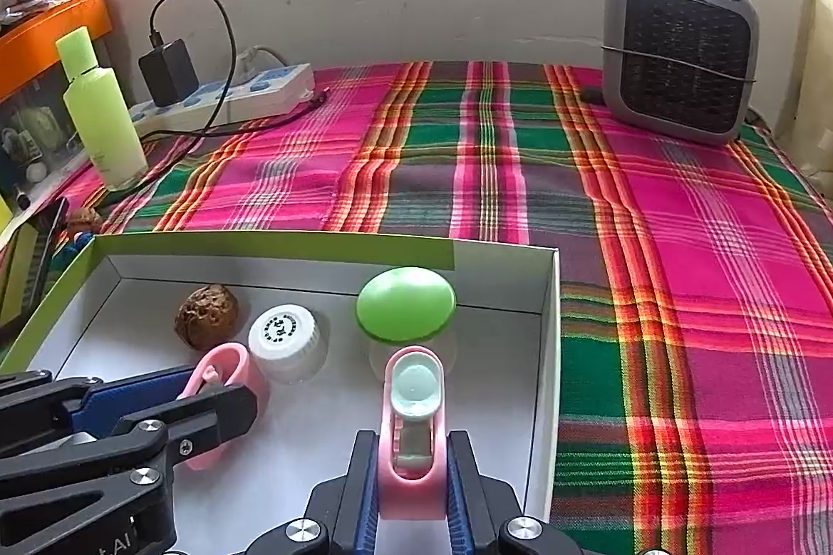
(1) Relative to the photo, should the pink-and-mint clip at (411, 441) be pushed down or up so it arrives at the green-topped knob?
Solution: up
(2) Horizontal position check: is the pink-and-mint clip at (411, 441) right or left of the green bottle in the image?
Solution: right
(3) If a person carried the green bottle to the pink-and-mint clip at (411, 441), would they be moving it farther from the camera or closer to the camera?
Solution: closer
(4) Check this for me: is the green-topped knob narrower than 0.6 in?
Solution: no
